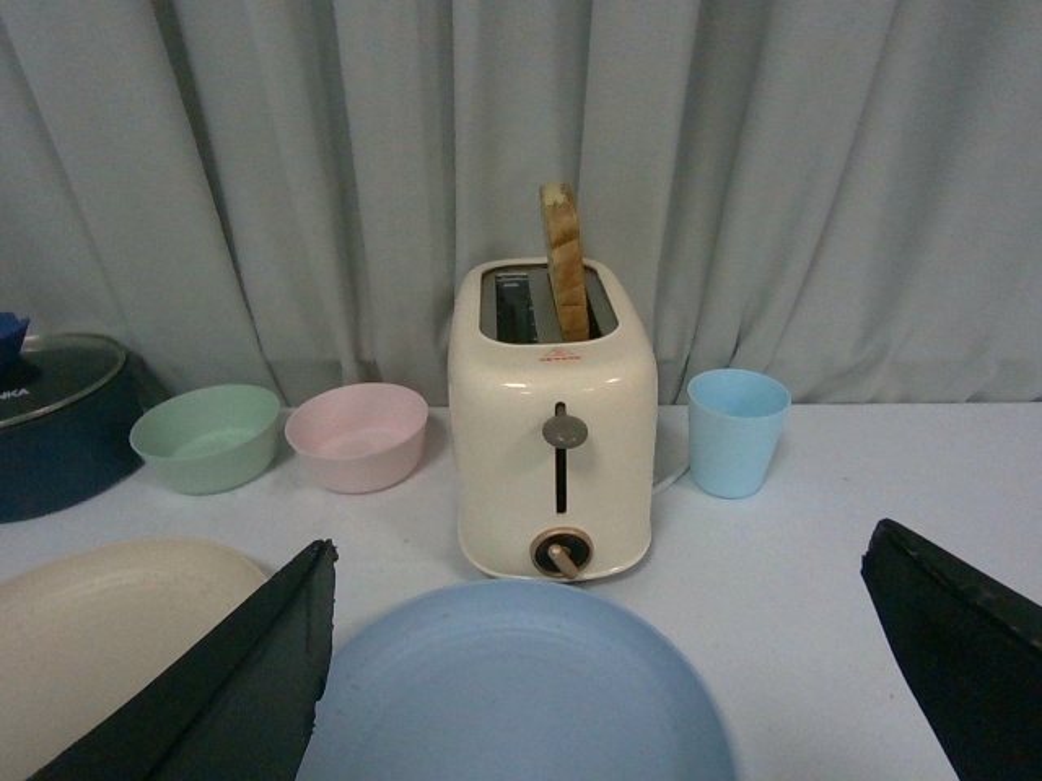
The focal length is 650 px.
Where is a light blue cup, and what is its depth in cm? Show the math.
Pixel: (722, 443)
Opposite edges: (739, 370), (739, 497)
Span in pixels = 497 - 370 = 127 px
Real span ≈ 10.0 cm
Depth = focal length × real span / span in pixels = 650 × 10.0 / 127 = 51.2 cm
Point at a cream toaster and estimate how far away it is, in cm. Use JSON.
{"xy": [551, 415], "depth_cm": 35.9}
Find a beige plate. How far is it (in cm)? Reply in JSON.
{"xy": [95, 622], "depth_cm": 40.8}
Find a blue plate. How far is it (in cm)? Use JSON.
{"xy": [490, 679], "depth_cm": 36.6}
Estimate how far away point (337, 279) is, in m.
0.538
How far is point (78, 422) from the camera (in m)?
0.500
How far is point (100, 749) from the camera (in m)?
0.062
